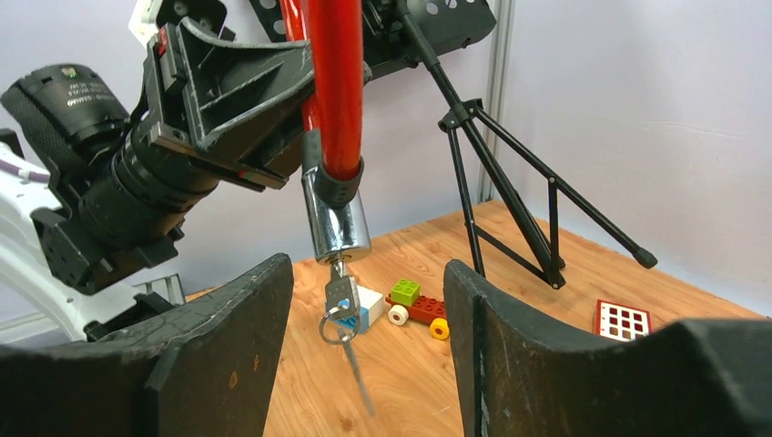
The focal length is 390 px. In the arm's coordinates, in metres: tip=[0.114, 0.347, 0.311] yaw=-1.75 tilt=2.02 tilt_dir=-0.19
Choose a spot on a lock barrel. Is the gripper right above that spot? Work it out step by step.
Lock barrel: at (334, 224)
Going straight down, the gripper lands at: (366, 263)
Gap right in the image ≈ -0.014 m
Gap up in the image ≈ 0.014 m
Image right, in the arm's axes = (cos(yaw), sin(yaw)) = (cos(-1.75), sin(-1.75)) = (-0.178, -0.984)
Image up, in the arm's axes = (-sin(yaw), cos(yaw)) = (0.984, -0.178)
Move = gap right × image right + gap up × image up = -0.014 × (-0.178, -0.984) + 0.014 × (0.984, -0.178) = (0.016, 0.011) m
New position = tip + move = (0.114, 0.347) + (0.016, 0.011) = (0.130, 0.358) m
Length of the move = √(0.016² + 0.011²) = 0.019 m
Lined up (within 0.02 m)? 0.019 < 0.02, so yes
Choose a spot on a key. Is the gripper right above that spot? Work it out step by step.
Key: at (340, 292)
Going straight down, the gripper lands at: (366, 263)
Gap right in the image ≈ -0.012 m
Gap up in the image ≈ 0.002 m
Image right, in the arm's axes = (cos(yaw), sin(yaw)) = (cos(-1.75), sin(-1.75)) = (-0.178, -0.984)
Image up, in the arm's axes = (-sin(yaw), cos(yaw)) = (0.984, -0.178)
Move = gap right × image right + gap up × image up = -0.012 × (-0.178, -0.984) + 0.002 × (0.984, -0.178) = (0.004, 0.011) m
New position = tip + move = (0.114, 0.347) + (0.004, 0.011) = (0.118, 0.358) m
Length of the move = √(0.004² + 0.011²) = 0.012 m
Lined up (within 0.02 m)? 0.012 < 0.02, so yes
